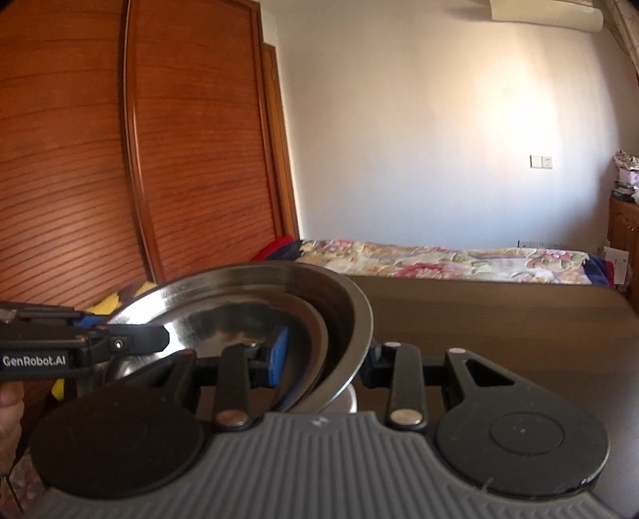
- Guess how far the surface at (543, 202) is from the lens.
- 1.55 metres
- How far away from the viewer does the surface at (388, 84) sit?
- 1.80 metres
- How far are the surface at (543, 75) and the surface at (439, 212) from each other?
- 1.32 metres
